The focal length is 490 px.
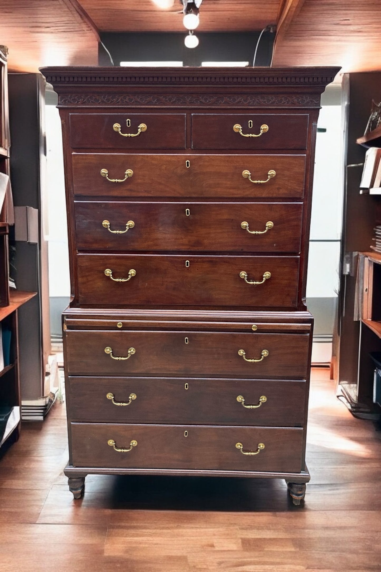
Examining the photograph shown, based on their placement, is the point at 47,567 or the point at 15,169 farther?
the point at 15,169

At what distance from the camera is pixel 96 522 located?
202 cm

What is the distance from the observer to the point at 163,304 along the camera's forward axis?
2.05 m

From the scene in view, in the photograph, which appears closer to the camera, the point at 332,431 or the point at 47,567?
the point at 47,567

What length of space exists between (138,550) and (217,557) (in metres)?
0.30

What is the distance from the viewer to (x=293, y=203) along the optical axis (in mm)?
1980

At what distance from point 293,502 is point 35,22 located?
2.37 m

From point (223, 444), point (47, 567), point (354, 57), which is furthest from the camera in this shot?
point (354, 57)

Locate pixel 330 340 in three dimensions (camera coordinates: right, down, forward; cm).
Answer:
(113, 44, 393)

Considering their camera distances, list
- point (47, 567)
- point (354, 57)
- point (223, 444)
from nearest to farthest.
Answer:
point (47, 567), point (223, 444), point (354, 57)

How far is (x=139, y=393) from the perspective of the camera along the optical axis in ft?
6.80

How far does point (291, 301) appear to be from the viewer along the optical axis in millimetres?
2041

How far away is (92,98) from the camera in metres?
1.94

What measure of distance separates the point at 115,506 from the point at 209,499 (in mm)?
419

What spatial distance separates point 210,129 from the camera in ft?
6.38

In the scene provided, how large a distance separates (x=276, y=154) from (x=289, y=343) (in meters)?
0.77

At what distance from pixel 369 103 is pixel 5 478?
2825mm

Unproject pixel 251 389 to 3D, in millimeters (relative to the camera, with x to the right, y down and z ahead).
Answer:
(257, 437, 2057)

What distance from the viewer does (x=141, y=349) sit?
2.05 meters

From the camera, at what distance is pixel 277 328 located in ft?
6.61

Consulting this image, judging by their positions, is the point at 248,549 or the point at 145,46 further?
the point at 145,46

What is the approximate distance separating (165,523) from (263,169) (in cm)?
151

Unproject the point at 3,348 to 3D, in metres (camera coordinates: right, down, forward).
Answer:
(-0.97, 0.32, 2.52)
